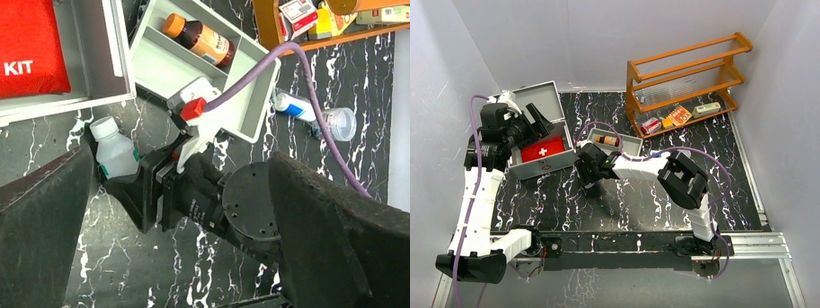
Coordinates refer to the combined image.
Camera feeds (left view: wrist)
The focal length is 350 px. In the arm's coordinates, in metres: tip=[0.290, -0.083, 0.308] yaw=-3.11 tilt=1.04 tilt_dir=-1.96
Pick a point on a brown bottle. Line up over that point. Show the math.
Brown bottle: at (202, 39)
Going straight down, the gripper lands at: (32, 135)
Gap right in the picture ~ 0.198 m
Gap up in the picture ~ 0.122 m
Picture right, in the arm's axes = (cos(yaw), sin(yaw)) = (cos(-3.11), sin(-3.11)) = (-1.000, -0.032)
Picture up, in the arm's axes = (-sin(yaw), cos(yaw)) = (0.032, -1.000)
Move = gap right * picture right + gap up * picture up = 0.198 * (-1.000, -0.032) + 0.122 * (0.032, -1.000) = (-0.194, -0.128) m
New position = tip + move = (0.290, -0.083) + (-0.194, -0.128) = (0.096, -0.211) m
Distance to move = sqrt((-0.194)**2 + (-0.128)**2) = 0.232 m
Already lined up (within 0.02 m)? 0.232 >= 0.02, so no
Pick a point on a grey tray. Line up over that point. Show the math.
Grey tray: at (256, 93)
Going straight down, the gripper lands at: (32, 135)
Gap right in the picture ~ 0.329 m
Gap up in the picture ~ 0.060 m
Picture right, in the arm's axes = (cos(yaw), sin(yaw)) = (cos(-3.11), sin(-3.11)) = (-1.000, -0.032)
Picture up, in the arm's axes = (-sin(yaw), cos(yaw)) = (0.032, -1.000)
Move = gap right * picture right + gap up * picture up = 0.329 * (-1.000, -0.032) + 0.060 * (0.032, -1.000) = (-0.327, -0.071) m
New position = tip + move = (0.290, -0.083) + (-0.327, -0.071) = (-0.037, -0.154) m
Distance to move = sqrt((-0.327)**2 + (-0.071)**2) = 0.335 m
Already lined up (within 0.02 m)? 0.335 >= 0.02, so no
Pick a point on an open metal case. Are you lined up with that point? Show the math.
Open metal case: at (112, 26)
Going straight down, the gripper lands at: (32, 135)
Gap right in the picture ~ 0.047 m
Gap up in the picture ~ 0.103 m
Picture right, in the arm's axes = (cos(yaw), sin(yaw)) = (cos(-3.11), sin(-3.11)) = (-1.000, -0.032)
Picture up, in the arm's axes = (-sin(yaw), cos(yaw)) = (0.032, -1.000)
Move = gap right * picture right + gap up * picture up = 0.047 * (-1.000, -0.032) + 0.103 * (0.032, -1.000) = (-0.044, -0.105) m
New position = tip + move = (0.290, -0.083) + (-0.044, -0.105) = (0.246, -0.188) m
Distance to move = sqrt((-0.044)**2 + (-0.105)**2) = 0.114 m
Lined up (within 0.02 m)? 0.114 >= 0.02, so no
